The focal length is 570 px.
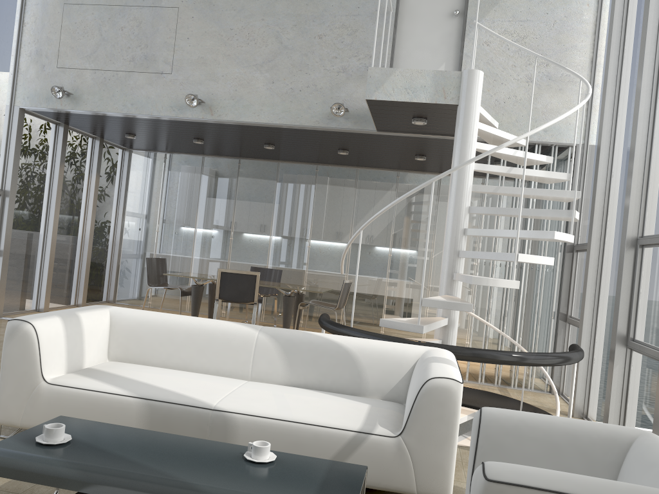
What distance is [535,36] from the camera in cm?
622

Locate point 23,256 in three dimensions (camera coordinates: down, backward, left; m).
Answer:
(0.14, -7.74, 4.15)

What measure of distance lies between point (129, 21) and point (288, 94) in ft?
7.35

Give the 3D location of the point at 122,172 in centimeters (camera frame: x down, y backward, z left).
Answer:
(-131, -993, 360)

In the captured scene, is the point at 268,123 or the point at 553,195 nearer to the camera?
the point at 553,195

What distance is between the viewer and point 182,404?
3.10m

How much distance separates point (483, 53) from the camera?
20.7 feet

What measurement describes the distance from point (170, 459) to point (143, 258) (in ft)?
26.4

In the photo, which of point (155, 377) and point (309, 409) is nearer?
point (309, 409)

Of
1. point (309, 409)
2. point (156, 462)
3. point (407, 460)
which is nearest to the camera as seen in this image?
point (156, 462)

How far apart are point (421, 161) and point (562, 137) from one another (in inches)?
90.8

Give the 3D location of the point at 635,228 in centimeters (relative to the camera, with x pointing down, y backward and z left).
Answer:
(-14, -430, -231)

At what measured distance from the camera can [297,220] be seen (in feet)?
30.9

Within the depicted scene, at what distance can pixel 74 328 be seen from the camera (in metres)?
3.57

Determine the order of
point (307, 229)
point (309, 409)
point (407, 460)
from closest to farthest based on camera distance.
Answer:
point (407, 460) → point (309, 409) → point (307, 229)

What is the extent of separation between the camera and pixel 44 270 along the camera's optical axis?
26.6ft

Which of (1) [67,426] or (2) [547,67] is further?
(2) [547,67]

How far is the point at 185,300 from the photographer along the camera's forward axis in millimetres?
9730

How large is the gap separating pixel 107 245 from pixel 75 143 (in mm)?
1919

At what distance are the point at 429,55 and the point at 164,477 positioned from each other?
18.4ft

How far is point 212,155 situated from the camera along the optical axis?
381 inches

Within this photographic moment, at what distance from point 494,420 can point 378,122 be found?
4.33m

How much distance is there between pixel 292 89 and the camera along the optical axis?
21.8 ft
